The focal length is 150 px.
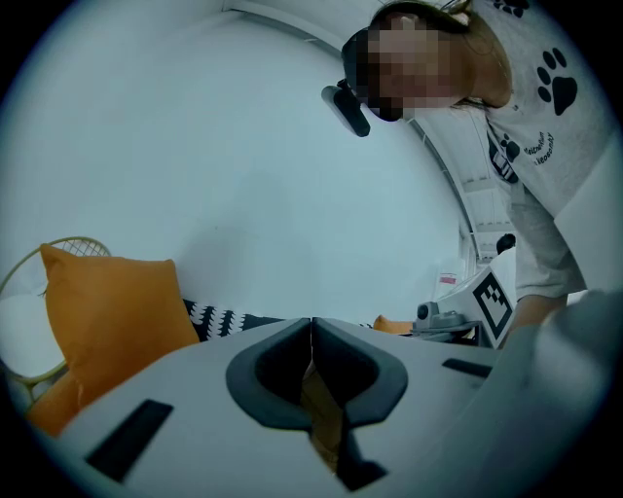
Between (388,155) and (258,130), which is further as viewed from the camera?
(388,155)

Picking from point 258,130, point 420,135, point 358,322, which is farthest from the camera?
point 420,135

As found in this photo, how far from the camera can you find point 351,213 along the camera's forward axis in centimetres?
75.8

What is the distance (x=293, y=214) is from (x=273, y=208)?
89mm

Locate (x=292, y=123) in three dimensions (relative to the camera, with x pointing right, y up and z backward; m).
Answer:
(-0.098, 0.643, -0.618)

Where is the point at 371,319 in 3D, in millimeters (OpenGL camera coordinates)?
(351, -419, -783)

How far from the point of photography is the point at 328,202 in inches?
27.27

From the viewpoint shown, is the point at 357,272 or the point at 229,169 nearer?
the point at 229,169

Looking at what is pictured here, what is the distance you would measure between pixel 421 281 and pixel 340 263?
0.924 metres

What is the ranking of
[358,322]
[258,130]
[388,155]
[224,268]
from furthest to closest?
[388,155] > [358,322] > [258,130] > [224,268]

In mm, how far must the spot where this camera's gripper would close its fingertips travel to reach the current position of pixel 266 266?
470

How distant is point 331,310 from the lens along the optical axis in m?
0.659

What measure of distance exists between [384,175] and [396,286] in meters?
0.777

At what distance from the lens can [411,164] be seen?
1121mm

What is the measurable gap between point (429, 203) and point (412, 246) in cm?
64.5

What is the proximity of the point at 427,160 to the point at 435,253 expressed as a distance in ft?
3.627

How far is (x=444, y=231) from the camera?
1.420 m

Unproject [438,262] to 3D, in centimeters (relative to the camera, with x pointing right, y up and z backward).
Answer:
(137.1, -15.0, -130.4)

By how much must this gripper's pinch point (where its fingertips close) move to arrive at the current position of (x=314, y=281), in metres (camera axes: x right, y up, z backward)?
(0.006, -0.092, -0.523)

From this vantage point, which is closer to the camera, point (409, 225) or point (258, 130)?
point (258, 130)

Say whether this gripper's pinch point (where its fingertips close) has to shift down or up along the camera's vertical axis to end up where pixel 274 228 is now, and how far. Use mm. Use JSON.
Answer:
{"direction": "up", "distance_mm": 133}

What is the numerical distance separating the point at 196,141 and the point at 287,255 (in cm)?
60.5

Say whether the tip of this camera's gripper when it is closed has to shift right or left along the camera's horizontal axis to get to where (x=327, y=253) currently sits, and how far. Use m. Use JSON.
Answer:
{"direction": "right", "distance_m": 0.065}

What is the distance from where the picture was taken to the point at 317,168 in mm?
675

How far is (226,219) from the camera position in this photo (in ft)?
1.599

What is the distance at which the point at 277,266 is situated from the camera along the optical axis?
0.565 meters

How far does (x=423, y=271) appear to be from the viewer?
1.124 m
